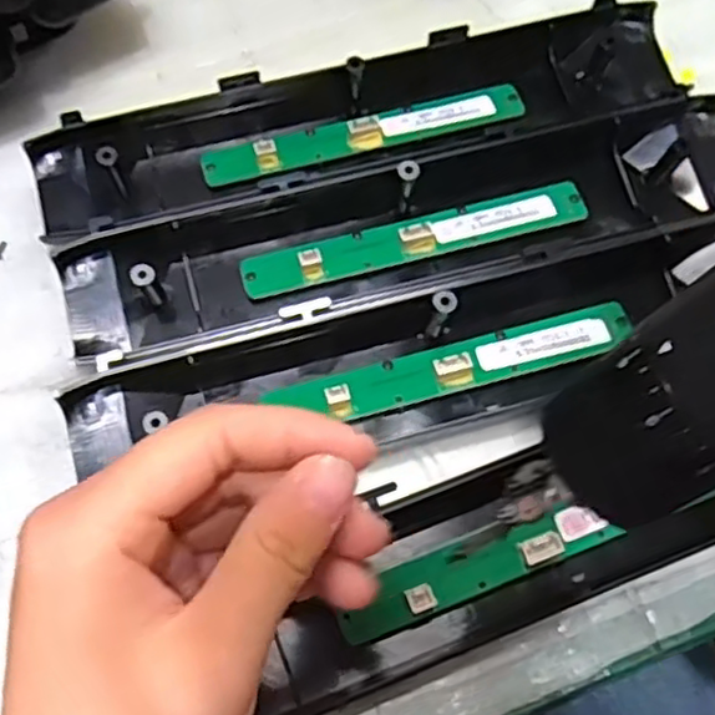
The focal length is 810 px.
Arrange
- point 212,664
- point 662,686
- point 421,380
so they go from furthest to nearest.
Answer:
point 662,686 → point 421,380 → point 212,664

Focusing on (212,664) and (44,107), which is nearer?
(212,664)

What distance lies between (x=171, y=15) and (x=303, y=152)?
4.61 inches

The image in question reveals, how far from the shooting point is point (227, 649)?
0.569 ft

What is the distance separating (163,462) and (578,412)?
0.09 metres

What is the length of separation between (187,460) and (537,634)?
146mm

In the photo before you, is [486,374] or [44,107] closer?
[486,374]

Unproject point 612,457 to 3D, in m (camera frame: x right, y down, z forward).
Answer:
(0.049, 0.019, 0.156)

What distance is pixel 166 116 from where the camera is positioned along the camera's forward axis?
339mm

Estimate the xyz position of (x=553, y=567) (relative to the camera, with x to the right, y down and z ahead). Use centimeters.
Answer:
(6.6, 7.0, 27.0)

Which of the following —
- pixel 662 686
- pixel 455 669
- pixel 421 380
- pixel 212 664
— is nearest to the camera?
pixel 212 664

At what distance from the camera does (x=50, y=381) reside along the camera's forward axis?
1.003 feet

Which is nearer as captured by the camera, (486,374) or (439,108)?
(486,374)

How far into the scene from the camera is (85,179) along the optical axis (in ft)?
1.10

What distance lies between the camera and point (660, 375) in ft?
0.49

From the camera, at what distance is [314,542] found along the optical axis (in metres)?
0.19

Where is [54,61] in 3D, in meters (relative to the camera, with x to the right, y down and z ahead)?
(-0.141, -0.138, 0.374)

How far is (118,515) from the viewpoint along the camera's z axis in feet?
0.58

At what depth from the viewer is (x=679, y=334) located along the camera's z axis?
146 millimetres

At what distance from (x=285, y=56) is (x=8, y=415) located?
8.10 inches

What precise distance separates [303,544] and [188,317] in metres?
0.14

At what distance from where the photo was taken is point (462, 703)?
0.26 meters

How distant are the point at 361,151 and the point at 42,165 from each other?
13.3 cm
